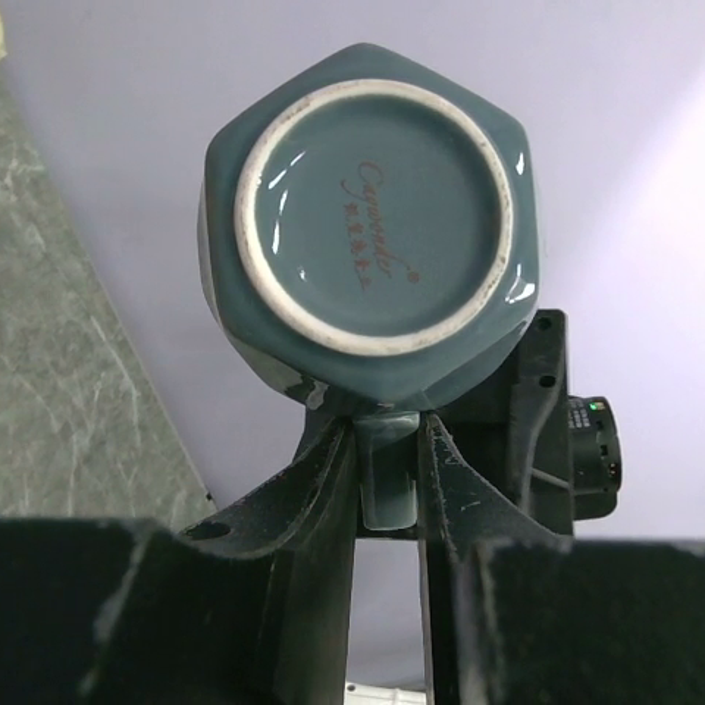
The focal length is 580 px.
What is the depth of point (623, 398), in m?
0.709
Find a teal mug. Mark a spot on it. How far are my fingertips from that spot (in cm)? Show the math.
Where the fingertips would meet: at (390, 424), depth ≈ 14.9 cm
Teal mug: at (367, 223), depth ≈ 9.7 cm
Forward = object depth − fingertip depth = 9.7 − 14.9 = -5.2 cm
Right of the fingertips ≈ -0.2 cm
Down from the fingertips ≈ -4.0 cm
Straight-line distance = √(forward² + right² + down²) = √((-5.2)² + (-0.2)² + (-4.0)²) = 6.6 cm
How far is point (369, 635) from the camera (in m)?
0.814
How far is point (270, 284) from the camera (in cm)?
9.5
